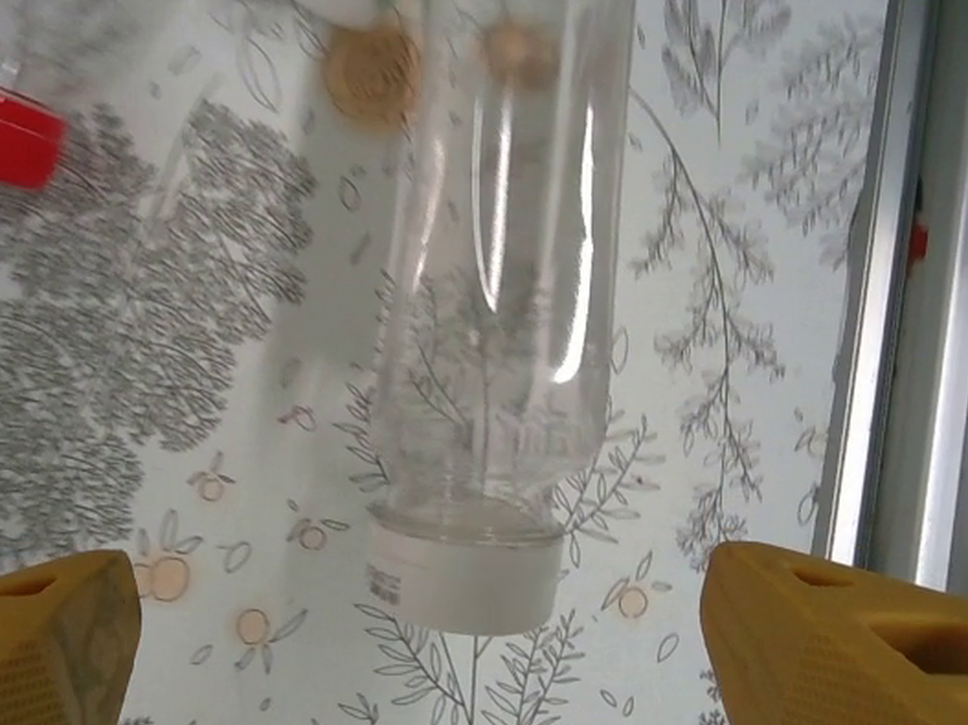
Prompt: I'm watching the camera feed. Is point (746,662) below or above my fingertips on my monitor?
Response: below

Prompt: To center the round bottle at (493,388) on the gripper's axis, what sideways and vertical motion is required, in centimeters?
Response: right by 2.0 centimetres / down by 2.6 centimetres

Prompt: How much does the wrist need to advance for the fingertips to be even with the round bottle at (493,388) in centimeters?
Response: approx. 9.1 centimetres

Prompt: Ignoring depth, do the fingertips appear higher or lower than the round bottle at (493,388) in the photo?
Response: lower

